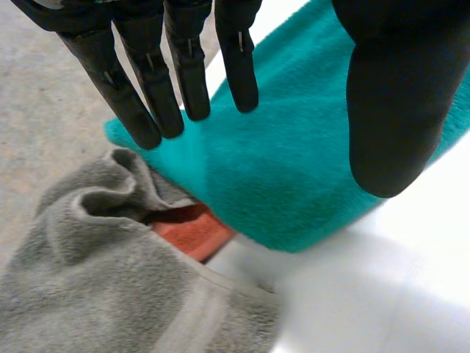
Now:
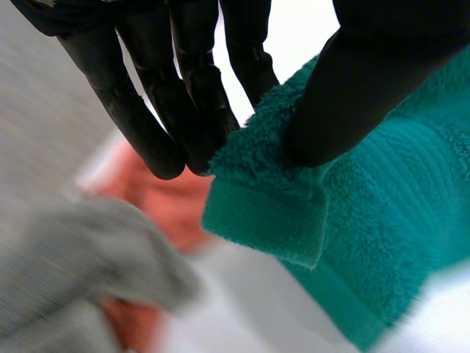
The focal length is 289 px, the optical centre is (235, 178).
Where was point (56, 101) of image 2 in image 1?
[58, 153]
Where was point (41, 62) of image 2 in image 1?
[41, 118]
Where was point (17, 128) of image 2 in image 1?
[21, 184]
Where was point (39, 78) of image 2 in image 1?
[40, 133]
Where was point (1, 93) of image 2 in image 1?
[4, 152]
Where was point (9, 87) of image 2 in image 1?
[12, 145]
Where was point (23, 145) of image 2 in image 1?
[27, 201]
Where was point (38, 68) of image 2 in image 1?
[38, 124]
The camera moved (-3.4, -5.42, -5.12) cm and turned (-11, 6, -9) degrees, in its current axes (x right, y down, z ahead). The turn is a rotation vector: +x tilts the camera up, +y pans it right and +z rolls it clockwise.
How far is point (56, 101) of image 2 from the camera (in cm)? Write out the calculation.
In image 1: (58, 153)
Lens distortion: small
Corrected for the turn = (58, 153) rotated by (11, -6, 9) degrees = (15, 57)
Disparity in y = 57 − 101 = -44 px
Pixels from centre = 57 − 178 = -121 px
Depth = (focal length × move down − pixels from centre × move ahead) / disparity = (289 × (-5.42) − (-121) × (-5.12)) / (-44) = (-1566.38 − 619.52) / (-44) = -2185.9 / (-44) = 49.7 cm
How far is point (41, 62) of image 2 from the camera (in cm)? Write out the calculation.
In image 1: (41, 118)
Lens distortion: small
Corrected for the turn = (41, 118) rotated by (11, -6, 9) degrees = (-5, 11)
Disparity in y = 11 − 62 = -51 px
Pixels from centre = 11 − 178 = -167 px
Depth = (focal length × move down − pixels from centre × move ahead) / disparity = (289 × (-5.42) − (-167) × (-5.12)) / (-51) = (-1566.38 − 855.04) / (-51) = -2421.42 / (-51) = 47.5 cm
